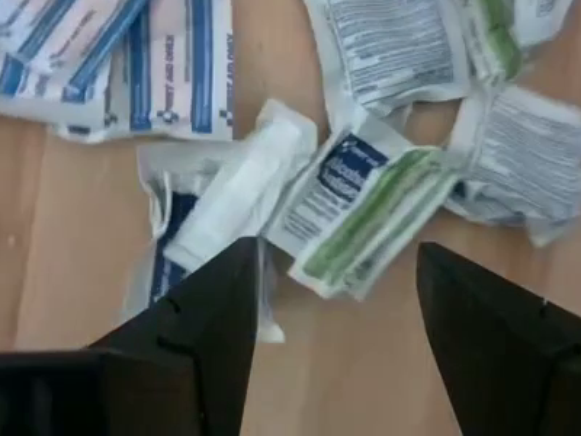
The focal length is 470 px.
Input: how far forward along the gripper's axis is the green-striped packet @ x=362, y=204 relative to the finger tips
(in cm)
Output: 3.5 cm.
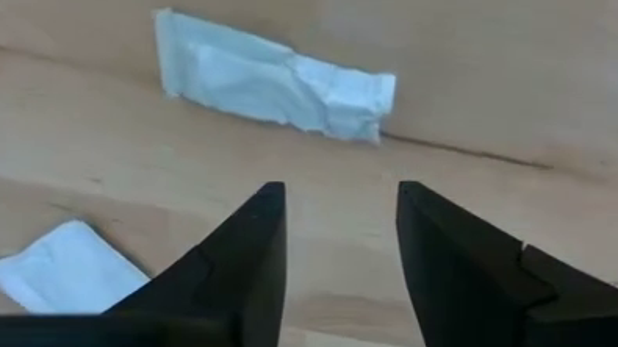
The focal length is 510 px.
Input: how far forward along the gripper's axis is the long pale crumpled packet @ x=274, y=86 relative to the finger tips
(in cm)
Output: 1.8 cm.
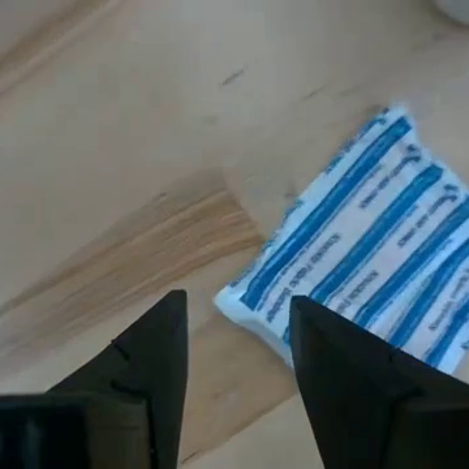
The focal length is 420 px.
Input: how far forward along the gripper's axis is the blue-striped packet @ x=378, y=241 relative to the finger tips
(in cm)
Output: 3.5 cm.
